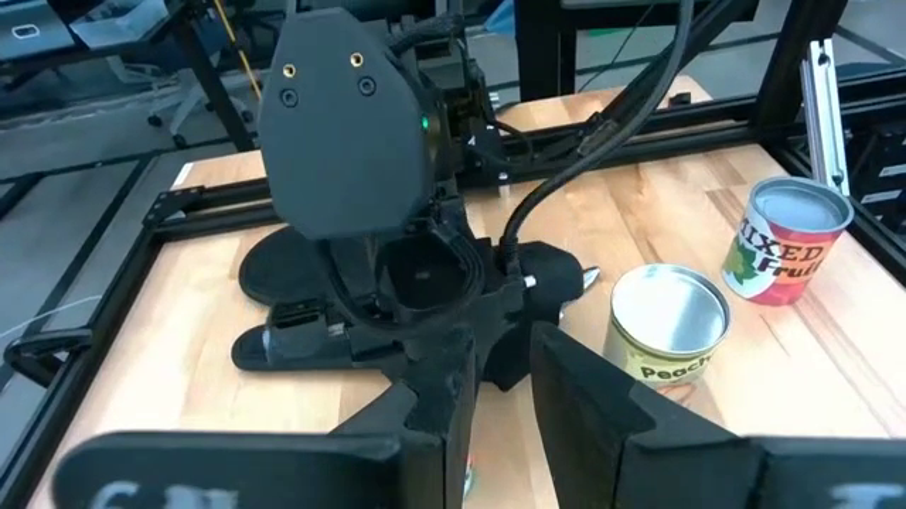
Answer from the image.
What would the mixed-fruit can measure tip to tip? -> about 10.3 cm
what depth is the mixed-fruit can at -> about 32.7 cm
